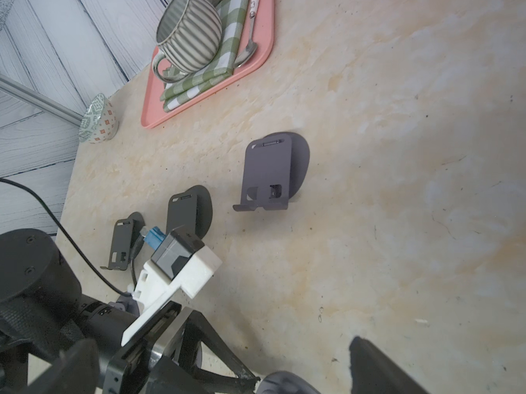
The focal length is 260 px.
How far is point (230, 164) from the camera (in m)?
0.350
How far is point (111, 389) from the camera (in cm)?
17.5
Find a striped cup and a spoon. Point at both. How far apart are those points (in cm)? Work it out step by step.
Striped cup: pixel (188, 29), depth: about 37.4 cm
Spoon: pixel (251, 47), depth: about 37.0 cm
Offset across the image: about 9.2 cm
Depth offset = 37.4 - 37.0 = 0.4 cm
Distance = sqrt(offset across the image^2 + depth offset^2) = sqrt(9.2^2 + 0.4^2) = 9.2 cm
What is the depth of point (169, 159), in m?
0.446
